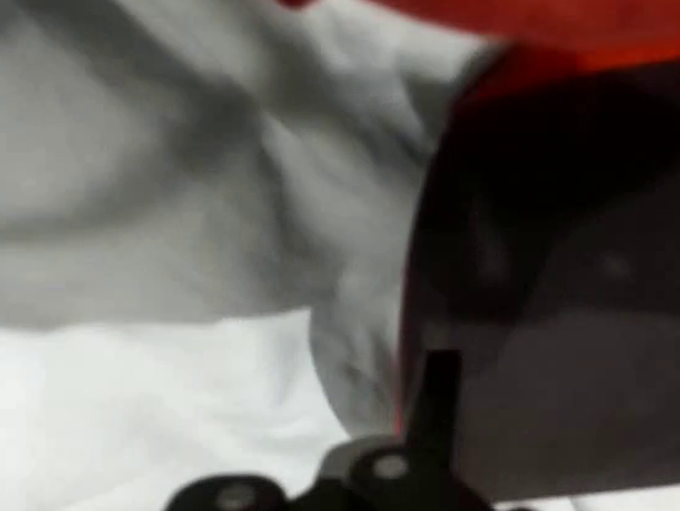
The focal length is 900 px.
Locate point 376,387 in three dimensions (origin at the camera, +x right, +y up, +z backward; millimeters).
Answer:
(9, -33, -227)

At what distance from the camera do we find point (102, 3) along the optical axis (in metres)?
0.155

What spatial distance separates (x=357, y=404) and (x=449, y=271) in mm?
55

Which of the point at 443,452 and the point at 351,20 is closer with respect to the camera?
the point at 443,452

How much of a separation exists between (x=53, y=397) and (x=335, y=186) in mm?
73

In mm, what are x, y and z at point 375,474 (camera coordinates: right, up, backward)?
(5, -28, -116)

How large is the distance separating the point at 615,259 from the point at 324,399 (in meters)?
0.082

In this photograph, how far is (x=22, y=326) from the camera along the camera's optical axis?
0.188 metres

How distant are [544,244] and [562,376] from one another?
0.030 metres

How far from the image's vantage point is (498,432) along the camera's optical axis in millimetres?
198

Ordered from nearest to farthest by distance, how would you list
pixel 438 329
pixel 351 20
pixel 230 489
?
pixel 230 489 < pixel 351 20 < pixel 438 329

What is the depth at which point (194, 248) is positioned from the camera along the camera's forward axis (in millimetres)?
188

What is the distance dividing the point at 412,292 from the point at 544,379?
1.36 inches

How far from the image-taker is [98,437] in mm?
211

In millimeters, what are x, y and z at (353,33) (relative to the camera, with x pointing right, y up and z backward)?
(3, 40, -170)

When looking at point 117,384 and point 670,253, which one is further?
point 117,384

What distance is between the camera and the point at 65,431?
0.207m

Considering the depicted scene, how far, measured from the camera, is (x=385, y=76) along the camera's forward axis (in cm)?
17.7

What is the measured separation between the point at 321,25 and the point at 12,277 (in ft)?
0.240

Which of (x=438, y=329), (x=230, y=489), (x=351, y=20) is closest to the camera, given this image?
(x=230, y=489)

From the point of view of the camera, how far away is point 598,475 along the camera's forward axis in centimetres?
20.4

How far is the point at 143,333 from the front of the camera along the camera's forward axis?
19.7 cm

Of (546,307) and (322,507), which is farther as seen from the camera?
(546,307)
